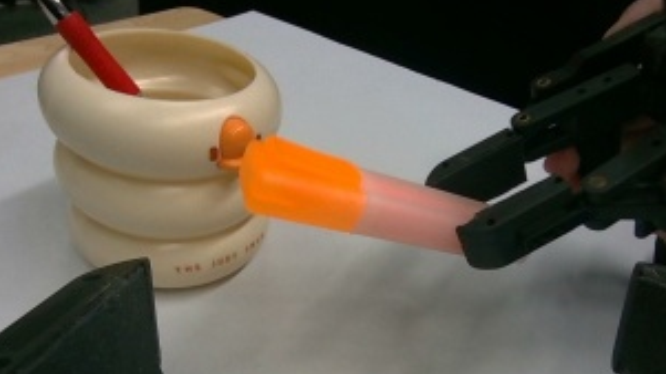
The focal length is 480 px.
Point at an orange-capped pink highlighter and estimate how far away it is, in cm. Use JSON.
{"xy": [304, 187], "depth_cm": 14.6}
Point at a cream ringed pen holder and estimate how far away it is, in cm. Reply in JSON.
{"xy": [142, 169], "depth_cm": 19.1}
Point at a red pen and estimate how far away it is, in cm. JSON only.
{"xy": [69, 23], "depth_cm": 19.5}
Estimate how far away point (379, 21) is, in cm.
103.3
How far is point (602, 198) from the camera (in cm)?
15.4
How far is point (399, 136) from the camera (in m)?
0.424
